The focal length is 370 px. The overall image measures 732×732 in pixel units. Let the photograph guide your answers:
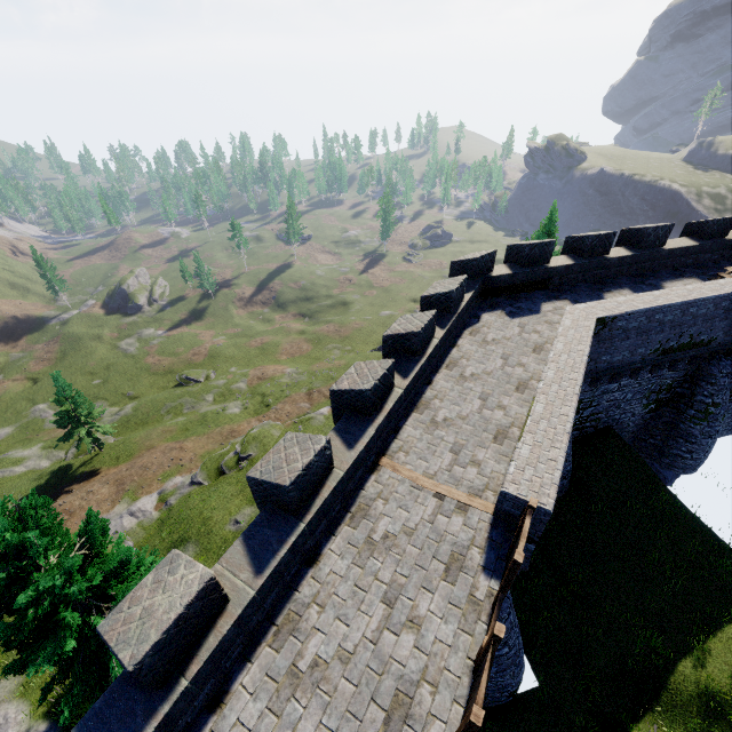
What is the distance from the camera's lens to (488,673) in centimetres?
452

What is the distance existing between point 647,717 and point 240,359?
5688cm

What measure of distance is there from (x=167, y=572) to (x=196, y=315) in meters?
75.6

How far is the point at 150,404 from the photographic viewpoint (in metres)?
48.3

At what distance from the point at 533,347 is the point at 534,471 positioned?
6.39 meters

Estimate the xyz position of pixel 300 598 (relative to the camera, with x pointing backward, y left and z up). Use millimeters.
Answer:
(-6930, 1245, -4407)

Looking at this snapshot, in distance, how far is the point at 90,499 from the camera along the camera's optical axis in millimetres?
32094

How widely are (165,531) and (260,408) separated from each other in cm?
1933

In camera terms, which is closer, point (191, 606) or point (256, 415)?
point (191, 606)

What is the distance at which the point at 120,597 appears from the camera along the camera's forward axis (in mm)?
12195

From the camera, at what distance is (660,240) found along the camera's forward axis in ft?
54.5

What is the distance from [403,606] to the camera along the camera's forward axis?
6.75 meters

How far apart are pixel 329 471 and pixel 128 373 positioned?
6175 centimetres

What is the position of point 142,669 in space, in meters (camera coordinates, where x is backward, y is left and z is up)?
(-4.71, 2.88, -3.91)

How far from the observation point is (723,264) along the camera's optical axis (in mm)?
17484

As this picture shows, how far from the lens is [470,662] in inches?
239

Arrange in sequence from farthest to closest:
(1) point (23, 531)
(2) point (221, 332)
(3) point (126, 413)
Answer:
(2) point (221, 332), (3) point (126, 413), (1) point (23, 531)

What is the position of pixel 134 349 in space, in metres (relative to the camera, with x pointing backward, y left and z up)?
(-63.16, 39.97, 2.86)

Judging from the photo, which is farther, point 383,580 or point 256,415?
point 256,415

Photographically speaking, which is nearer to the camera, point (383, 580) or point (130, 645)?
point (130, 645)

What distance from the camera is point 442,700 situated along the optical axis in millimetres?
5719

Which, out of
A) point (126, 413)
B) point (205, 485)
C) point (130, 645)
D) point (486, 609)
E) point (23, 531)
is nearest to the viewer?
point (130, 645)

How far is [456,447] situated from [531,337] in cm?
613
